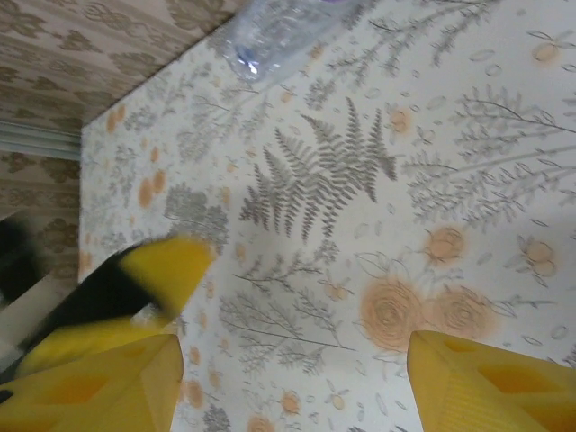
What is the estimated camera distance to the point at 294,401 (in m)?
0.273

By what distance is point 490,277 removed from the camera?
183 mm

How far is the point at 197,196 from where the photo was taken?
1.240 ft

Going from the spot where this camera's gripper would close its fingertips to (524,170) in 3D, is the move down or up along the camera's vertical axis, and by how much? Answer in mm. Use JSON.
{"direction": "up", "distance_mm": 58}

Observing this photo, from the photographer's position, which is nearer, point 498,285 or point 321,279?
point 498,285

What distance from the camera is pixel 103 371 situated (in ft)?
0.232

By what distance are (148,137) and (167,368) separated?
17.27 inches

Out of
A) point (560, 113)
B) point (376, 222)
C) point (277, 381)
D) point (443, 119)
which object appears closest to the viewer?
point (560, 113)

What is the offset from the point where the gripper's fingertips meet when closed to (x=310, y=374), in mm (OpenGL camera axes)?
(13, -84, -170)

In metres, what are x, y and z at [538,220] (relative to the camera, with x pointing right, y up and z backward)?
(0.121, -0.003, -0.169)

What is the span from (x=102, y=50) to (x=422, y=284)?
43.2 centimetres

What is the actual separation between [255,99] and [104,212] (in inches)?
15.01

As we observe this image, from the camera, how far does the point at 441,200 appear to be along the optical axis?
7.94 inches

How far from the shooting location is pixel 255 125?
31.7cm

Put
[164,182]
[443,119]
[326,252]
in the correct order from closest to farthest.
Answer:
[443,119] → [326,252] → [164,182]

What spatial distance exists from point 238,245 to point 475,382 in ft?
0.906

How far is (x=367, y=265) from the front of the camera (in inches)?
9.19

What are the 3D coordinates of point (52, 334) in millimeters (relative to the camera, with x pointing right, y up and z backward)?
(-132, -66, -193)

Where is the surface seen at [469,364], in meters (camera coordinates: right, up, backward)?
(0.036, -0.030, -0.070)

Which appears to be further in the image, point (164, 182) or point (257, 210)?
point (164, 182)

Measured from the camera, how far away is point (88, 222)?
618 millimetres

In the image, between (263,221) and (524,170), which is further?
(263,221)

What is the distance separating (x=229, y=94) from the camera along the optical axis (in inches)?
13.56

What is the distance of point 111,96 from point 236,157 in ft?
1.058

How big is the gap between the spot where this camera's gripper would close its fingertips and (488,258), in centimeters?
13.8

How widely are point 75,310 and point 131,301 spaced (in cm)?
3.8

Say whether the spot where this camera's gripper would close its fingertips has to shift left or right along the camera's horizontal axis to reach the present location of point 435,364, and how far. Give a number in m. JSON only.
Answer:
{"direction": "right", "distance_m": 0.031}
